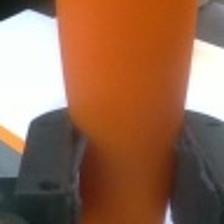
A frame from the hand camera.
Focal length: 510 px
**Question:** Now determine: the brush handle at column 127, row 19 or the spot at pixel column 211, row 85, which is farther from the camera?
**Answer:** The spot at pixel column 211, row 85.

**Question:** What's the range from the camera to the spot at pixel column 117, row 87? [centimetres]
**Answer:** 8.9cm.

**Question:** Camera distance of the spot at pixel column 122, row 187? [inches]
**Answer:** 3.9in.

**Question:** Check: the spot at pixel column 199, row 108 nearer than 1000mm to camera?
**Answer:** Yes.

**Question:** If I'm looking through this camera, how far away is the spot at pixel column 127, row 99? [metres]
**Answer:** 0.090m.

